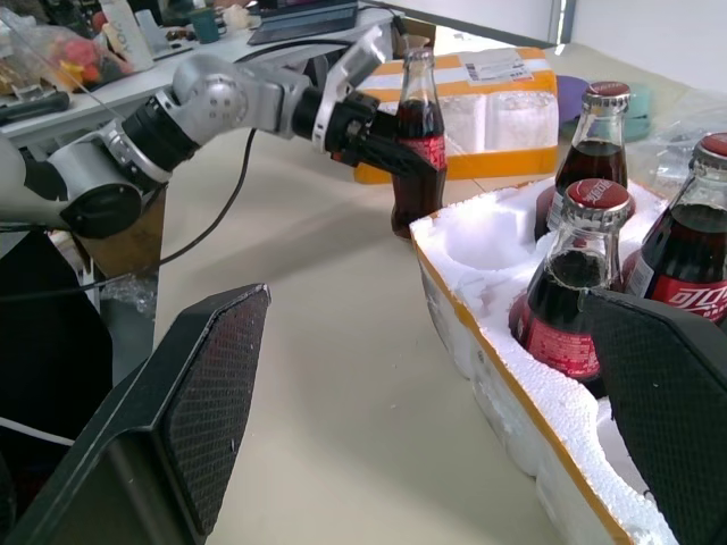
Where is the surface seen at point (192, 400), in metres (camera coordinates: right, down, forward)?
(-0.024, 0.018, 0.063)

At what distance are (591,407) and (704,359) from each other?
0.17 meters

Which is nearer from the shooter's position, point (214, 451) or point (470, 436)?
point (214, 451)

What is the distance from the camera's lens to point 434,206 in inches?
18.30

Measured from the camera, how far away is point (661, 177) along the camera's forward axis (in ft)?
1.45

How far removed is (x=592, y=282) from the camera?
0.22 m

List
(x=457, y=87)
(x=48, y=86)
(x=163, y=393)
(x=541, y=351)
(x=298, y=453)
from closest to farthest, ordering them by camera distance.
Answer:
(x=163, y=393), (x=541, y=351), (x=298, y=453), (x=457, y=87), (x=48, y=86)

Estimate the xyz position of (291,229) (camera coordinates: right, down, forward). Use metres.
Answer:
(-0.080, -0.049, 0.534)

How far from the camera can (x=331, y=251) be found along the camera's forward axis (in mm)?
490

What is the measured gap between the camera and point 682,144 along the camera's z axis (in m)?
0.45

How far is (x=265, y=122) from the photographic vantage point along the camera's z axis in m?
0.41

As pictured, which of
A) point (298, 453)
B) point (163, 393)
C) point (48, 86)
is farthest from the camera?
point (48, 86)

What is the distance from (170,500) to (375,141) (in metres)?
0.38

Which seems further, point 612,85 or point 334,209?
point 334,209

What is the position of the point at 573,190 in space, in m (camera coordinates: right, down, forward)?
(0.100, -0.038, 0.208)

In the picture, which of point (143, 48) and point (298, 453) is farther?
point (143, 48)

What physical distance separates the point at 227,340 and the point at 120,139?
0.39 metres

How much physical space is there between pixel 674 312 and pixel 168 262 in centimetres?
53.1

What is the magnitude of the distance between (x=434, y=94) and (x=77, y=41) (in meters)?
1.21

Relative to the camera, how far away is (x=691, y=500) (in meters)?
0.07

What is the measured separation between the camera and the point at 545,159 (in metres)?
0.53

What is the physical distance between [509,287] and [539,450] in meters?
0.10

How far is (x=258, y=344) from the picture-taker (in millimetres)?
94
